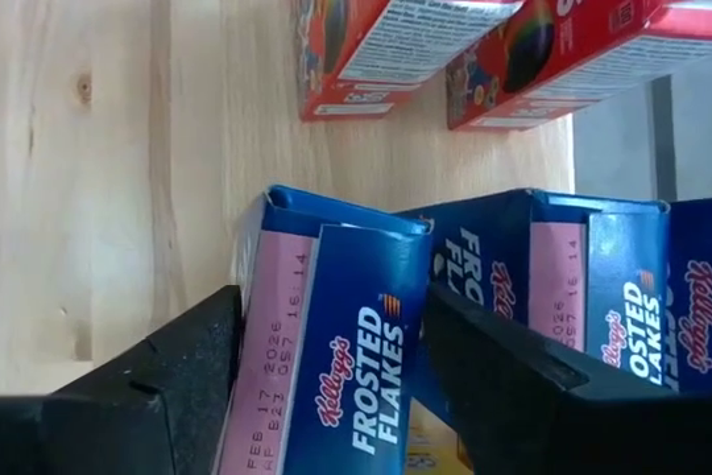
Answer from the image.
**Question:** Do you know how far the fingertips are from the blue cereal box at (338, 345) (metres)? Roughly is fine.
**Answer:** 0.02 meters.

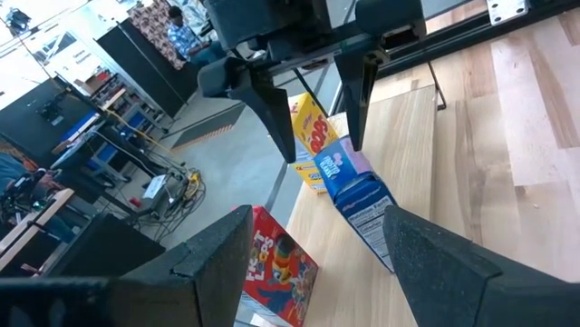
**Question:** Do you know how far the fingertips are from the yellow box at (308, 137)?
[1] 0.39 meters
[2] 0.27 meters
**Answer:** [2] 0.27 meters

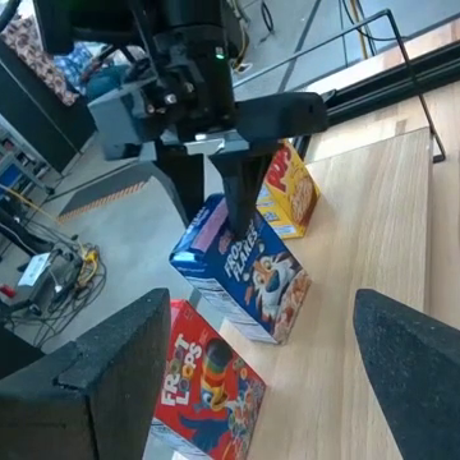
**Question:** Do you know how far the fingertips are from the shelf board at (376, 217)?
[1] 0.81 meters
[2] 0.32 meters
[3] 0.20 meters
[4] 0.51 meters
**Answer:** [2] 0.32 meters

